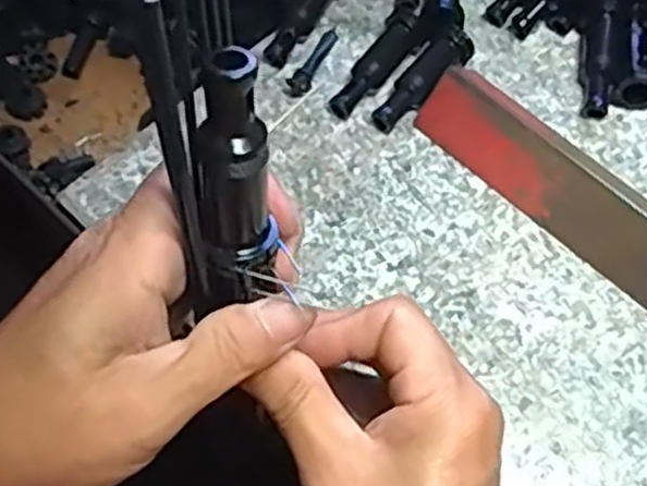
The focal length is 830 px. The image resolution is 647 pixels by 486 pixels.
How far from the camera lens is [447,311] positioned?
382 mm

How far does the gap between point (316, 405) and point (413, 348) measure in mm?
35

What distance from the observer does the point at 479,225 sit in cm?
40.3

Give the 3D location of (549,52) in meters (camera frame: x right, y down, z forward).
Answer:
(0.127, -0.106, 0.455)

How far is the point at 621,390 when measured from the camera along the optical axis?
361 millimetres

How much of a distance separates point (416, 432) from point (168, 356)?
7.5 cm

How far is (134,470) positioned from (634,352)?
9.34 inches

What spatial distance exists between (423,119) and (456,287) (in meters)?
0.10

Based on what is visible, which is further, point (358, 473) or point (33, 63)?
point (33, 63)

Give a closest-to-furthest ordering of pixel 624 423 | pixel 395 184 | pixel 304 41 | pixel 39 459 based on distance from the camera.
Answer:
pixel 39 459
pixel 624 423
pixel 395 184
pixel 304 41

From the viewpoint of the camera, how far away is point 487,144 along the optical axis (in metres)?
0.41

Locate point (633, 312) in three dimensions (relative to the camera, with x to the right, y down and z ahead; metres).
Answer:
(0.147, 0.033, 0.379)

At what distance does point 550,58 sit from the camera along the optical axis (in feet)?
1.49

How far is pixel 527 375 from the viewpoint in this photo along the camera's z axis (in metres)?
0.37

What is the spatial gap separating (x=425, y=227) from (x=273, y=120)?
0.328ft

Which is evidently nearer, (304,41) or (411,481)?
(411,481)

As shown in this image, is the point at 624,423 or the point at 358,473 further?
the point at 624,423

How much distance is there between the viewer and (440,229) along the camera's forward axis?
403 millimetres

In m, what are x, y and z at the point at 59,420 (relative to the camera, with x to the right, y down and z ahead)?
(-0.068, 0.046, 0.222)

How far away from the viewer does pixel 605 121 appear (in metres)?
0.43

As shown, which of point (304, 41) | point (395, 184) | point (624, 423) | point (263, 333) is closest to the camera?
point (263, 333)

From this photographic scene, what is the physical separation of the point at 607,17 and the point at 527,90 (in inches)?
2.31

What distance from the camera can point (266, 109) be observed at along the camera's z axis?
43.8 cm
